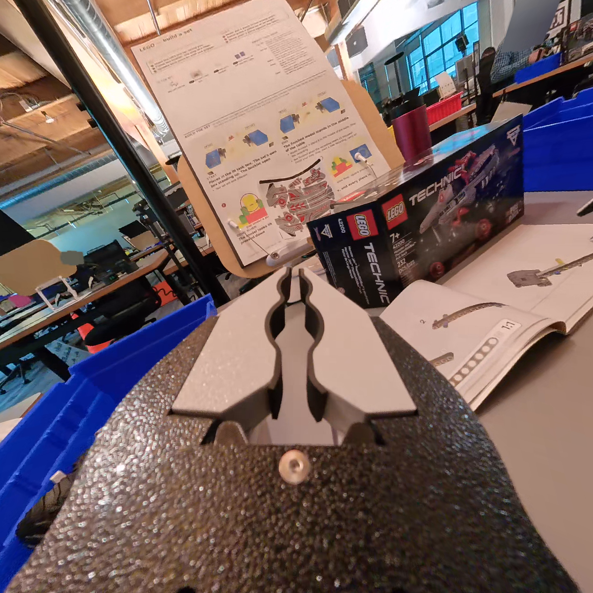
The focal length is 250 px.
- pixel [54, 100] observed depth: 3.7 m.
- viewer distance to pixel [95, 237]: 5.0 m.
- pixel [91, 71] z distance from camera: 3.0 m.
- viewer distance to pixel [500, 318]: 0.2 m.
